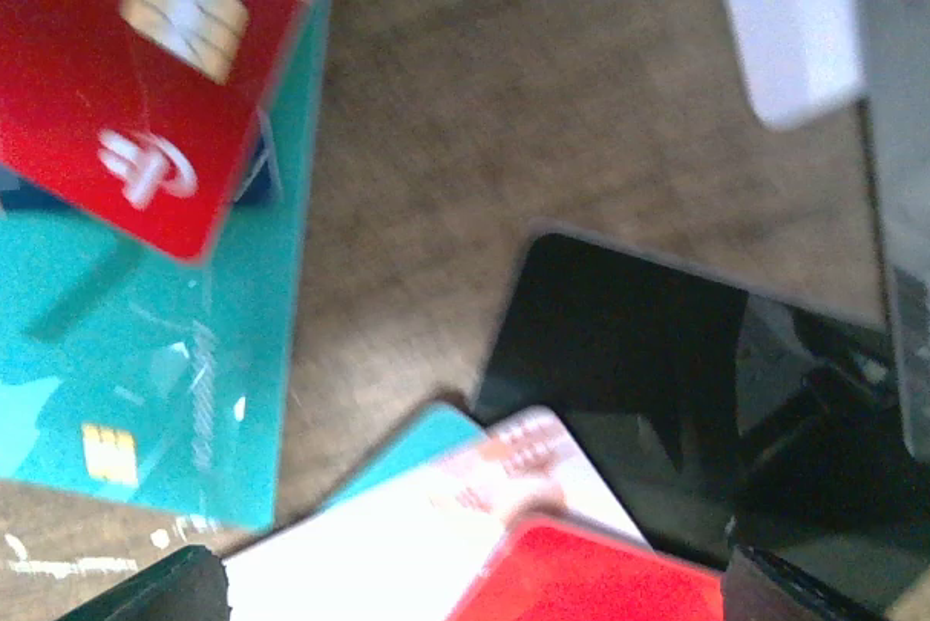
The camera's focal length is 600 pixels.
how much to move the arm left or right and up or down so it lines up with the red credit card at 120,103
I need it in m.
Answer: left 0.041 meters, then up 0.070 meters
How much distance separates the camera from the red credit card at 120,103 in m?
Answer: ~0.067 meters
